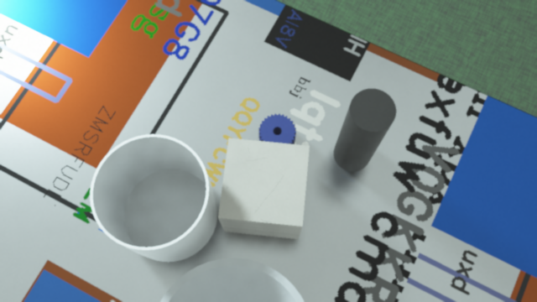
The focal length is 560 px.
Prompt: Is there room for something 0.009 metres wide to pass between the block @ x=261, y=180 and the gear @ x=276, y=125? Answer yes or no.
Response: No

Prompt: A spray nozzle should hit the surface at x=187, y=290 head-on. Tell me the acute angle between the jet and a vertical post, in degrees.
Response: 53

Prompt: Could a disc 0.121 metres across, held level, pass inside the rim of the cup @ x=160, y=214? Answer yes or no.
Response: No

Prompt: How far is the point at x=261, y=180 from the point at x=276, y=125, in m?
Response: 0.059

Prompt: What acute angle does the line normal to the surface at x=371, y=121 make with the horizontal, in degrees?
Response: 90

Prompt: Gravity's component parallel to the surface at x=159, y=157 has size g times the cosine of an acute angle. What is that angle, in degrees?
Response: 1

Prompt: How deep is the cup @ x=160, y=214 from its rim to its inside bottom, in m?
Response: 0.068

